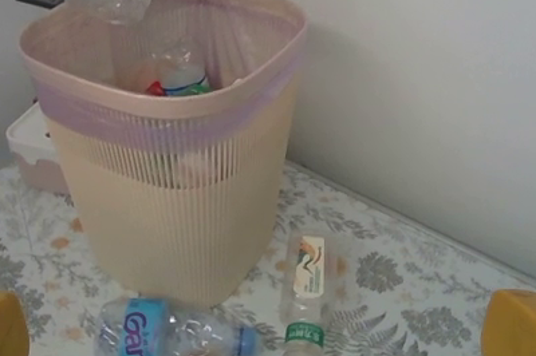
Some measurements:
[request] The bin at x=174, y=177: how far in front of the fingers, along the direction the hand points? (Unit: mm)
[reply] 324
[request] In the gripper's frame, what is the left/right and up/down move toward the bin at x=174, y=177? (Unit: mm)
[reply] left 68 and down 171
